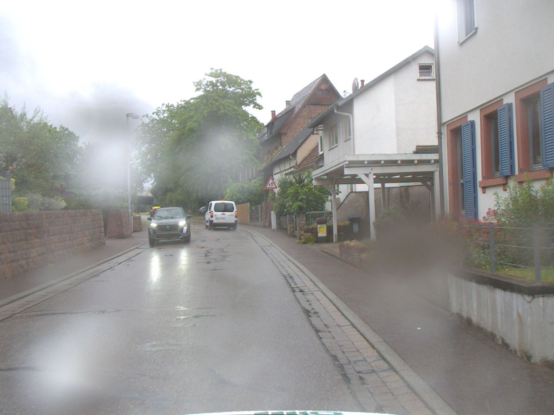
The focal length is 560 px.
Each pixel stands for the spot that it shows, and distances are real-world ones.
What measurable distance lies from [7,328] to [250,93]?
5538 cm

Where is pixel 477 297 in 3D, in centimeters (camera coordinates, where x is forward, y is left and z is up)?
(660, -236, -101)

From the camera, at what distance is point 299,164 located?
39.6 metres

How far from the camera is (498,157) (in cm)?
1199

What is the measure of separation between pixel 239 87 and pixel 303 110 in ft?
38.3

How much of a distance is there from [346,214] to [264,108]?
136ft

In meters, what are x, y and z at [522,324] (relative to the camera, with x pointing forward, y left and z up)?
(5.48, -2.39, -1.09)

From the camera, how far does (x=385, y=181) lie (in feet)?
70.2

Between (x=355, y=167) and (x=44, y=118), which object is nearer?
(x=355, y=167)

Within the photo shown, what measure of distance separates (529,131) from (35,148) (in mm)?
14564

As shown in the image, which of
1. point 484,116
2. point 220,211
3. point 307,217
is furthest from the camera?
point 220,211

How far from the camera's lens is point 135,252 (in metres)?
20.5

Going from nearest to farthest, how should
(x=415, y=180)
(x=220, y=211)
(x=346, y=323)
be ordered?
1. (x=346, y=323)
2. (x=415, y=180)
3. (x=220, y=211)

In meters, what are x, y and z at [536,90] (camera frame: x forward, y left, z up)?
(10.41, -4.80, 2.06)

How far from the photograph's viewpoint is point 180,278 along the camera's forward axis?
39.1 feet

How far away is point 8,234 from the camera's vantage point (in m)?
12.8

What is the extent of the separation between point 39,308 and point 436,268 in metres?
6.23

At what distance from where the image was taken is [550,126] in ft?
32.0

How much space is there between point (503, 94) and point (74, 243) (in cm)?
1334

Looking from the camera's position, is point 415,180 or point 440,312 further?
point 415,180

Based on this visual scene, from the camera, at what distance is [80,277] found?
1304 cm

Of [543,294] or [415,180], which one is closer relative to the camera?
[543,294]

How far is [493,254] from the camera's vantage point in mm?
7528
